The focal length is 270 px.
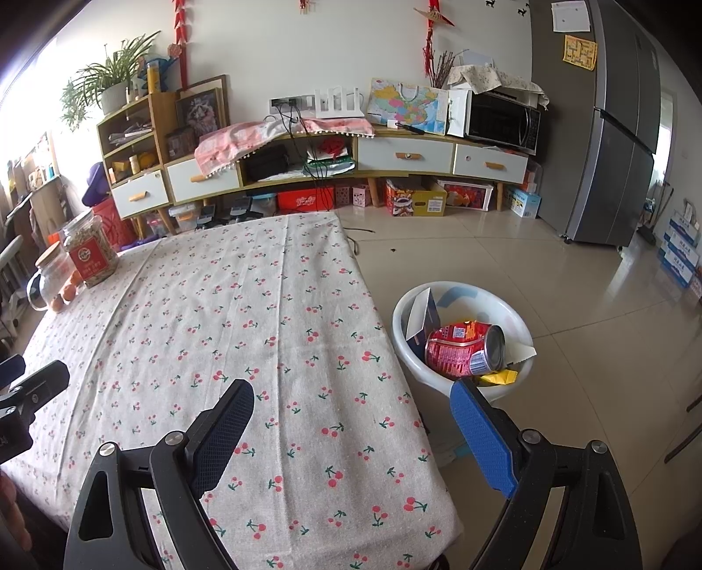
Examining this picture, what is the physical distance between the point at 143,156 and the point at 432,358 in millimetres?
1612

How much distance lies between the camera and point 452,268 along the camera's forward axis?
922 mm

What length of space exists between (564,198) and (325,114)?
52.85 inches

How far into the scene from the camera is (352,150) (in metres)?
1.111

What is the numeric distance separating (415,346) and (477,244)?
95.1cm

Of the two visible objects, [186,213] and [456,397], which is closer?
[456,397]

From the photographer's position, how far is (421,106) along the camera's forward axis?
107.8 cm

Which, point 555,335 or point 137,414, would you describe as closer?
point 137,414

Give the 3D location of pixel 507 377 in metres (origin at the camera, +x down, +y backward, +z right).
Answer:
(0.071, -0.241, 0.160)

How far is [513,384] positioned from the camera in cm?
24.4

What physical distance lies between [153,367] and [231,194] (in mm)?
1164

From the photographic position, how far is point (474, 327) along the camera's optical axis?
10.93 inches

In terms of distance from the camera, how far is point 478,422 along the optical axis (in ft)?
0.268

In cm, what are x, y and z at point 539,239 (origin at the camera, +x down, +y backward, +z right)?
(-36.8, -114.5, 98.3)

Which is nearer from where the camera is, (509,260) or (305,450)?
(305,450)

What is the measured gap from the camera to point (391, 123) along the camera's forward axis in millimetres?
1066

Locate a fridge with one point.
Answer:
[623, 132]

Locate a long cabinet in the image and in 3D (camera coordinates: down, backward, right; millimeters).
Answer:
[351, 153], at (-727, -1117, -7)

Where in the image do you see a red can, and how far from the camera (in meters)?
(465, 348), 0.278 meters

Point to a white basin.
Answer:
[465, 298]

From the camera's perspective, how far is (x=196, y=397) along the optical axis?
22.9cm

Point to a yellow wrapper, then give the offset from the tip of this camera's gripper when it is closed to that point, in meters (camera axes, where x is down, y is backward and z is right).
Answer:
(498, 377), offset (0.035, -0.117, 0.151)
